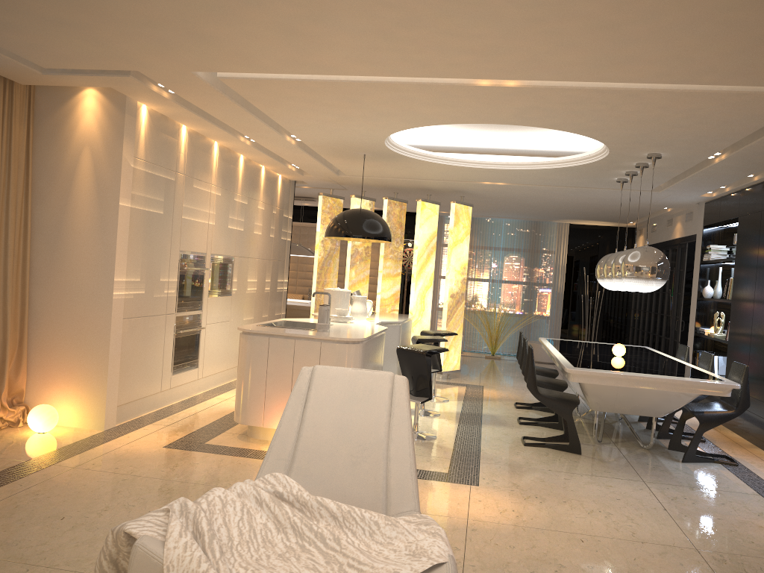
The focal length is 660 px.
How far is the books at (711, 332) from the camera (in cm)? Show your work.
Edge pixels: (697, 330), (725, 334)
Physical size ≈ 34.5 cm
Size in the image = √((725 - 697)² + (334 - 330)²) = 28 px
Distance from the camera = focal length × physical size / size in the image = 660 × 34.5 / 28 = 813.2 cm
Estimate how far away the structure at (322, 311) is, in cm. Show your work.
Edge pixels: (321, 291), (326, 330)
Physical size ≈ 34.8 cm
Size in the image = √((326 - 321)² + (330 - 291)²) = 39 px
Distance from the camera = focal length × physical size / size in the image = 660 × 34.8 / 39 = 588.9 cm
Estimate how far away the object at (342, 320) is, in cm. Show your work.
Edge pixels: (330, 320), (352, 320)
Physical size ≈ 21.2 cm
Size in the image = 352 - 330 = 22 px
Distance from the camera = focal length × physical size / size in the image = 660 × 21.2 / 22 = 636.0 cm
